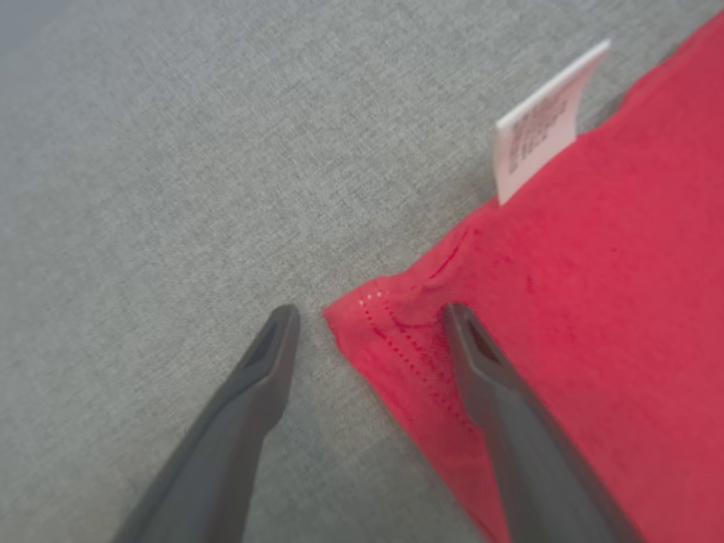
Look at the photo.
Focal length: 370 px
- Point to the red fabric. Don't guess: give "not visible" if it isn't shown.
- x=651, y=302
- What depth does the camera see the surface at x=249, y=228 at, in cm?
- approx. 11.9 cm
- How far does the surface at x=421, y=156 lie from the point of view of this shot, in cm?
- approx. 11.5 cm
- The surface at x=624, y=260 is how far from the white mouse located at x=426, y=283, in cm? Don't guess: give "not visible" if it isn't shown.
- not visible
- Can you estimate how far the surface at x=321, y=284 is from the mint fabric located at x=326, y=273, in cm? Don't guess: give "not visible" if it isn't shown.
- not visible
